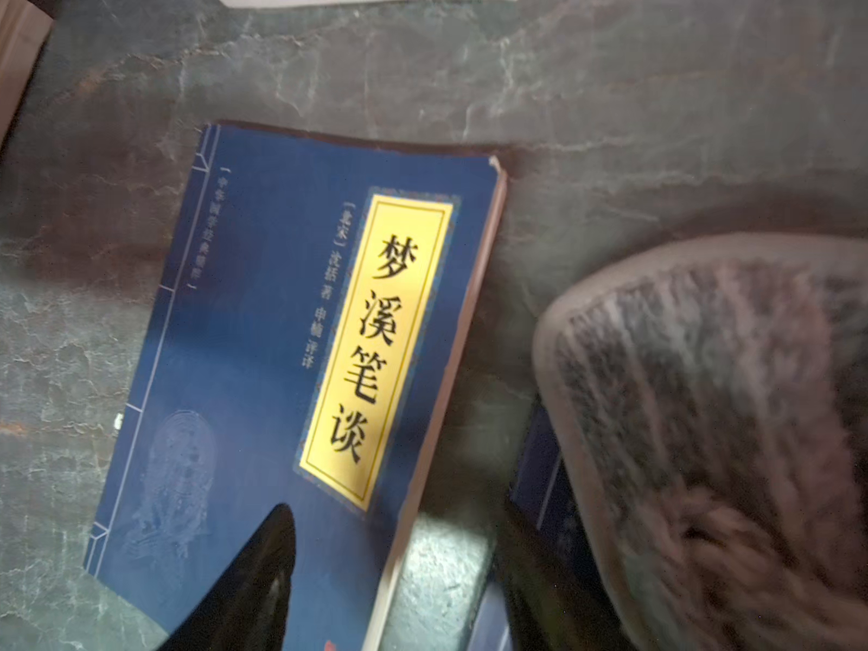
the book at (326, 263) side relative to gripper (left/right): Left
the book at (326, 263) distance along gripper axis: 7.0 cm
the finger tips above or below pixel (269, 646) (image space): Above
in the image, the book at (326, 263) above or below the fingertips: Above
